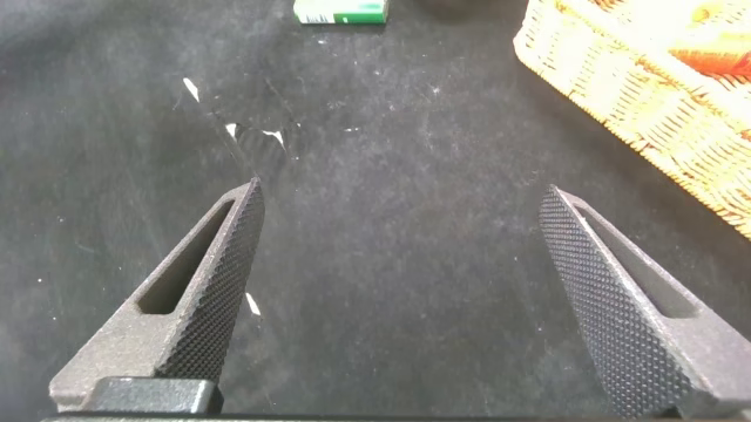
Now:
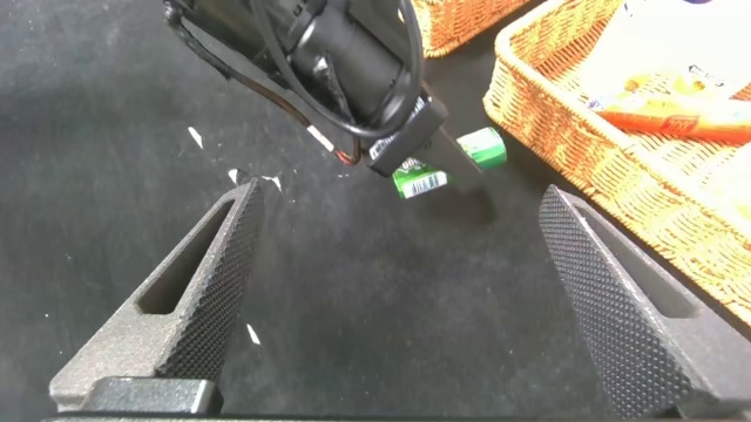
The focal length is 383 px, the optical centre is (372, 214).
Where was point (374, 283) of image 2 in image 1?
[386, 249]
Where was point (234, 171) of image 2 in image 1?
[232, 126]
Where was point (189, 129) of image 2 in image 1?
[184, 80]
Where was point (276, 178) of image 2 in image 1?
[278, 133]
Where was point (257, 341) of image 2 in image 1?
[257, 312]
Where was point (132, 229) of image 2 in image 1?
[124, 189]
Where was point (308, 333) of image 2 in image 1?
[311, 303]
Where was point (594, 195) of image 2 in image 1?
[644, 149]
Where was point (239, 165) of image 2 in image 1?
[239, 119]
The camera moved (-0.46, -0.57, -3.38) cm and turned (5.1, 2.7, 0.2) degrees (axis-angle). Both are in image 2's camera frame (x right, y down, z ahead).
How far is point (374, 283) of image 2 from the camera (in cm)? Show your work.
Same point in image 1: (386, 249)
Lens distortion: small
Without the rotation = (386, 249) rotated by (-5.1, -2.7, -0.2) degrees = (368, 284)
Shift in x = 368 - 374 = -6 px, too small to triangulate
Depth ≈ 28.9 cm
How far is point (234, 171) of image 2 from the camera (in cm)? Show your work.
Same point in image 1: (232, 126)
Lens distortion: small
Without the rotation = (232, 126) rotated by (-5.1, -2.7, -0.2) degrees = (213, 161)
Shift in x = 213 - 234 = -21 px
Pixels from centre = 213 - 372 = -159 px
Depth = (focal length · move right - pixels from centre · move ahead) / shift = (383 · (-0.46) - (-159) · (-3.38)) / (-21) = (-176.18 - 537.42) / (-21) = -713.6 / (-21) = 34.0 cm
